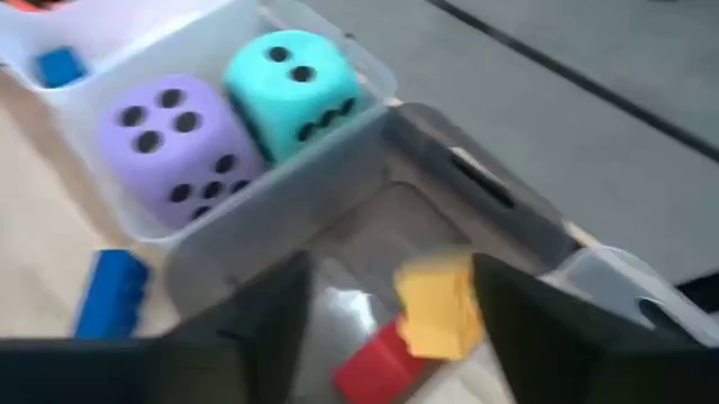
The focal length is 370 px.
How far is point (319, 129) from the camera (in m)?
0.26
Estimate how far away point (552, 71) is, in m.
1.66
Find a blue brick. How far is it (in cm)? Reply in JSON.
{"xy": [120, 274], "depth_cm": 23.6}
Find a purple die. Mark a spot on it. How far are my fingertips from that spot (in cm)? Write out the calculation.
Where the fingertips would meet: at (396, 267), depth ≈ 10.9 cm
Purple die: at (178, 149), depth ≈ 22.0 cm
Forward = object depth - fingertip depth = 22.0 - 10.9 = 11.1 cm
Right of the fingertips ≈ -12.1 cm
Down from the fingertips ≈ -5.2 cm
Straight-line distance = √(forward² + right² + down²) = √(11.1² + (-12.1)² + (-5.2)²) = 17.2 cm
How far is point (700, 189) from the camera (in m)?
1.36
